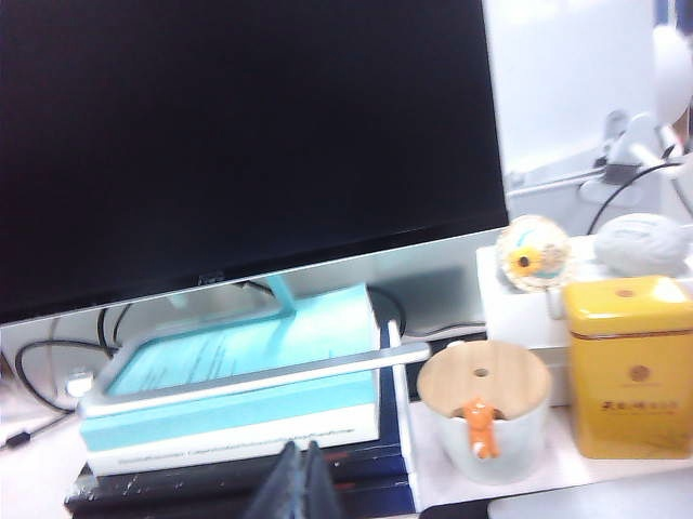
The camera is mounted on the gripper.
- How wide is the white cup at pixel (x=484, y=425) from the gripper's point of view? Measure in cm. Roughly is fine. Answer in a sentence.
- In reality, the white cup at pixel (x=484, y=425) is 8 centimetres wide.
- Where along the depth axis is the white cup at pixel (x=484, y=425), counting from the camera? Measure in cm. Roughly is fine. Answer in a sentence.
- From the lens, the white cup at pixel (x=484, y=425) is about 34 centimetres away.
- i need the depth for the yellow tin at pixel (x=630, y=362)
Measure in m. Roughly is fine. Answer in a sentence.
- The yellow tin at pixel (x=630, y=362) appears at a camera distance of 0.36 metres.
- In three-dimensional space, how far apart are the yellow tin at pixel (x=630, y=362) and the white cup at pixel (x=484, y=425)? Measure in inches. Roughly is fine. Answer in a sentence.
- The yellow tin at pixel (x=630, y=362) and the white cup at pixel (x=484, y=425) sit about 5 inches from each other.
